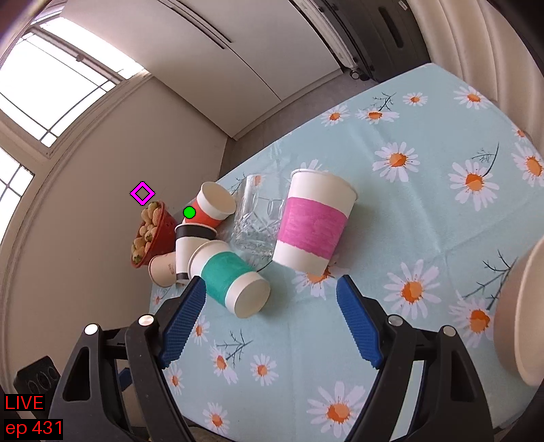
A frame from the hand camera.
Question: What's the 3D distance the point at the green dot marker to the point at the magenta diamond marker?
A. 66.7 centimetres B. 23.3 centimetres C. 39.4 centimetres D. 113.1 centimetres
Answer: A

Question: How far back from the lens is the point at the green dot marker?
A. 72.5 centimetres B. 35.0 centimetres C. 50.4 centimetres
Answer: B

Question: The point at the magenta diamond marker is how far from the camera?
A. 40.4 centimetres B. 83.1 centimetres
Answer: B

